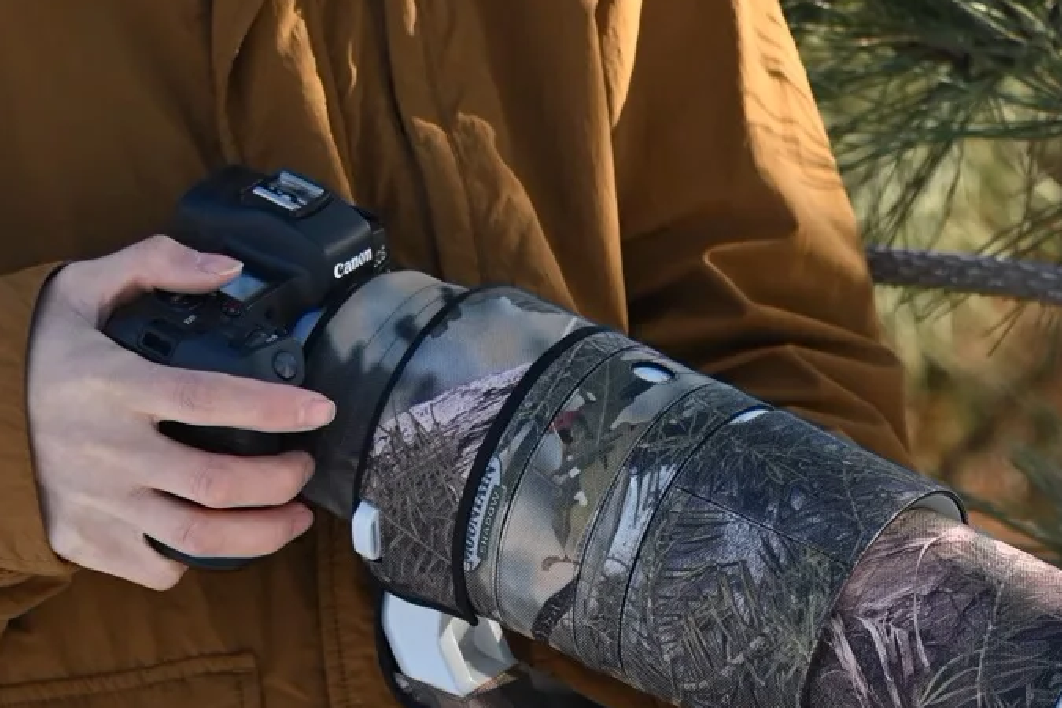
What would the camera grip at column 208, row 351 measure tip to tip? Roughly 0.4 feet
